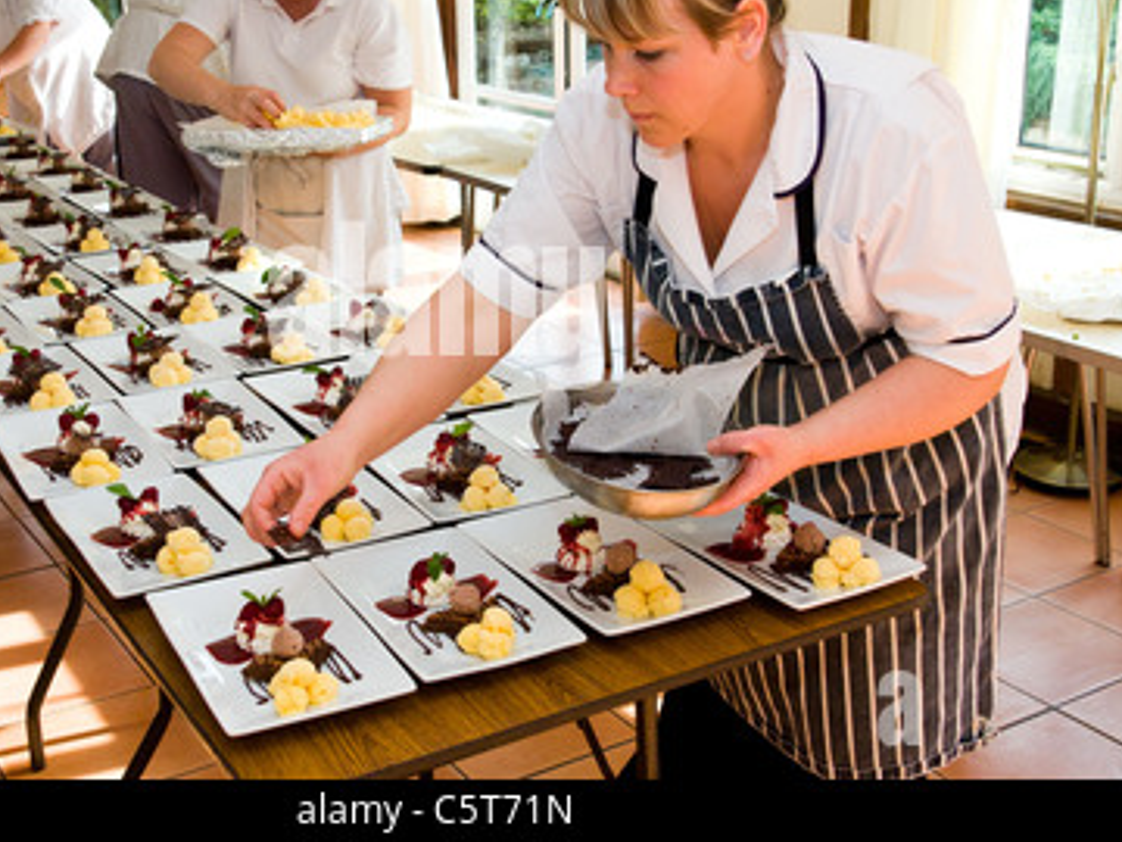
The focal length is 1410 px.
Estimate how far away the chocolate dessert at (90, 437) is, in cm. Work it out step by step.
Edge pixels: (64, 410), (134, 467)
Real span ≈ 13.0 cm
Span in pixels = √((134 - 64)² + (467 - 410)²) = 90 px
Depth = focal length × real span / span in pixels = 1410 × 13.0 / 90 = 203.7 cm
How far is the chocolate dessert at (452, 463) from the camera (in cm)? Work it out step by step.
Edge pixels: (447, 429), (510, 498)
Real span ≈ 12.7 cm
Span in pixels = √((510 - 447)² + (498 - 429)²) = 93 px
Depth = focal length × real span / span in pixels = 1410 × 12.7 / 93 = 192.5 cm
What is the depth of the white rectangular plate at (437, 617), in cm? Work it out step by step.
Edge pixels: (315, 561), (586, 639)
Real span ≈ 31.6 cm
Span in pixels = √((586 - 315)² + (639 - 561)²) = 282 px
Depth = focal length × real span / span in pixels = 1410 × 31.6 / 282 = 158.0 cm
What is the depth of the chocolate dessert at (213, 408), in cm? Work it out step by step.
Edge pixels: (157, 430), (274, 430)
Real span ≈ 17.7 cm
Span in pixels = 274 - 157 = 117 px
Depth = focal length × real span / span in pixels = 1410 × 17.7 / 117 = 213.3 cm
